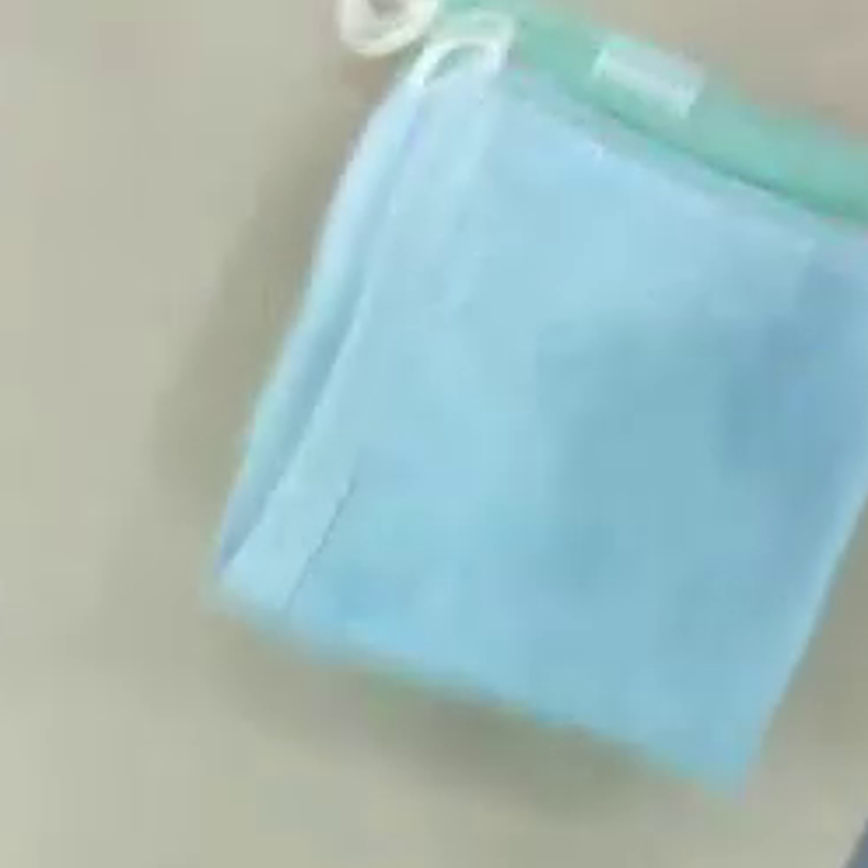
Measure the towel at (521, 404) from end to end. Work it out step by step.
Physical size ≈ 17.4 cm
Opposite edges: (308, 299), (838, 561)
Size in pixels = √((838 − 308)² + (561 − 299)²) = 591 px
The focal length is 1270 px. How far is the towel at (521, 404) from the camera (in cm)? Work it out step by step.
Distance = focal length × physical size ÷ size in pixels = 1270 × 17.4 ÷ 591 = 37.4 cm
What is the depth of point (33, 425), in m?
0.390
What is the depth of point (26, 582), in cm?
39.8
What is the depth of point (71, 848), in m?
0.415
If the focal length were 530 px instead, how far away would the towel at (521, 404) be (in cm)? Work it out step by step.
Distance = focal length × physical size ÷ size in pixels = 530 × 17.4 ÷ 591 = 15.6 cm
